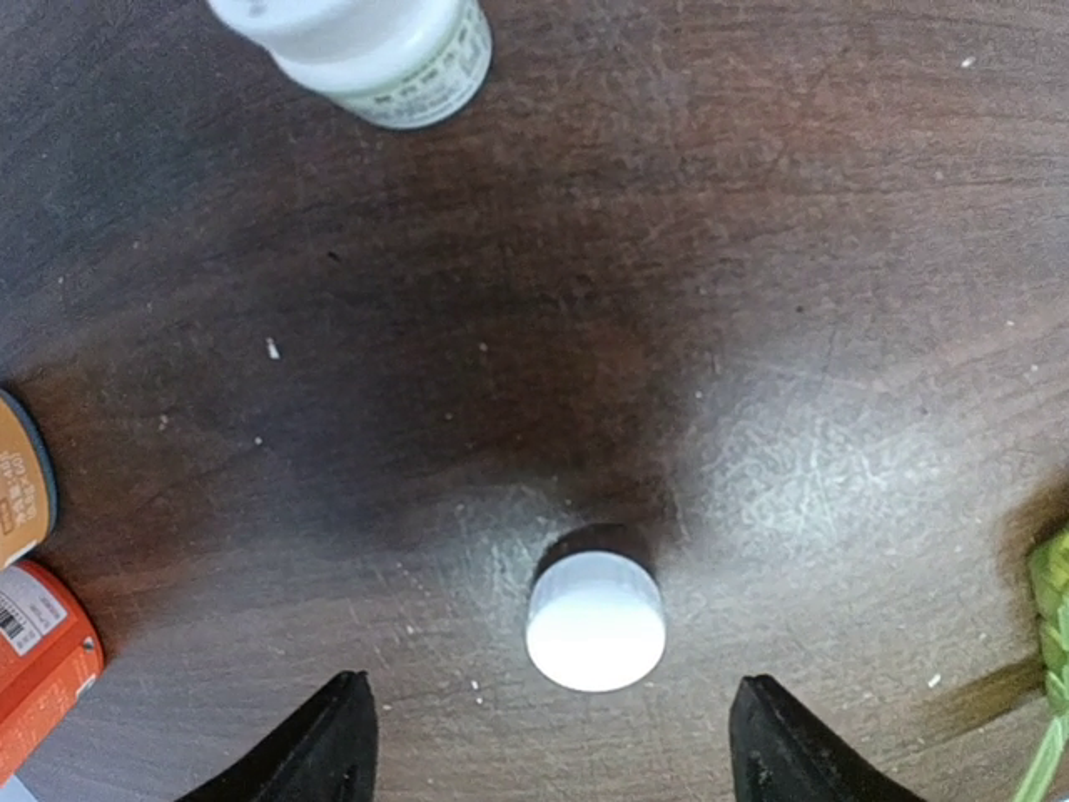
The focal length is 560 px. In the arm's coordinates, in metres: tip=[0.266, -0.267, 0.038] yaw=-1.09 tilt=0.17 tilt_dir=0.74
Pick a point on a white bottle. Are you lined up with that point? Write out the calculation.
White bottle: pixel (403, 62)
Where the gripper would land: (559, 649)
Offset right in the picture ≈ -0.020 m
Offset up in the picture ≈ 0.104 m
Picture right, in the arm's axes = (cos(yaw), sin(yaw)) = (cos(-1.09), sin(-1.09)) = (0.462, -0.887)
Picture up, in the arm's axes = (-sin(yaw), cos(yaw)) = (0.887, 0.462)
Move = offset right · picture right + offset up · picture up = -0.020 · (0.462, -0.887) + 0.104 · (0.887, 0.462) = (0.083, 0.066) m
Goal = tip + move = (0.266, -0.267) + (0.083, 0.066) = (0.349, -0.201) m
Distance to move = √(0.083² + 0.066²) = 0.106 m
Lined up (within 0.02 m)? 0.106 ≥ 0.02, so no
